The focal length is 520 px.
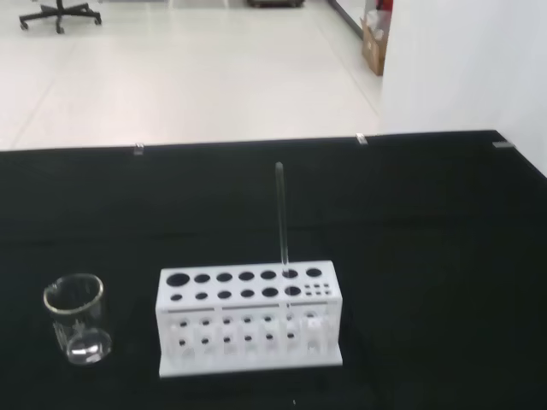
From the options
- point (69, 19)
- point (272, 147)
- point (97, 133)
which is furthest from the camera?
point (69, 19)

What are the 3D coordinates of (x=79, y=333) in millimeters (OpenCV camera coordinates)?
(-238, 156, 640)

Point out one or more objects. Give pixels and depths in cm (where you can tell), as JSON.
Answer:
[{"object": "white test tube rack", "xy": [249, 321], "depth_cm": 66.1}, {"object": "small clear beaker", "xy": [78, 319]}, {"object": "thin glass rod", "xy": [281, 216]}]

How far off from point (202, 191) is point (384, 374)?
1.654ft

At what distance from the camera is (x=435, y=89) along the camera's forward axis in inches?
59.67

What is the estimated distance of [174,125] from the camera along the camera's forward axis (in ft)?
9.276

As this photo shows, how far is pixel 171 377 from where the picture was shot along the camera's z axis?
651 mm

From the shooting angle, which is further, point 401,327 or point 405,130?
point 405,130

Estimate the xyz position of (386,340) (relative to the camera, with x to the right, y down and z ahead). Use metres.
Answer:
(0.148, 0.181, 0.704)

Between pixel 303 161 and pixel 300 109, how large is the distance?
6.405ft

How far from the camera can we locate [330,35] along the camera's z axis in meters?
4.208

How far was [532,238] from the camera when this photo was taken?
0.899 meters

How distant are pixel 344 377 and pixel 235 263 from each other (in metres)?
0.263

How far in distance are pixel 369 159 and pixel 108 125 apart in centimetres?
205.2

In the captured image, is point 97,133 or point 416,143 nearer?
point 416,143

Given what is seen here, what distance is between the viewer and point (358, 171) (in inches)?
42.49

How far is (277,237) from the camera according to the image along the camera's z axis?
88.7 centimetres

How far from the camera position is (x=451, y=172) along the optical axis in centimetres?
108.0
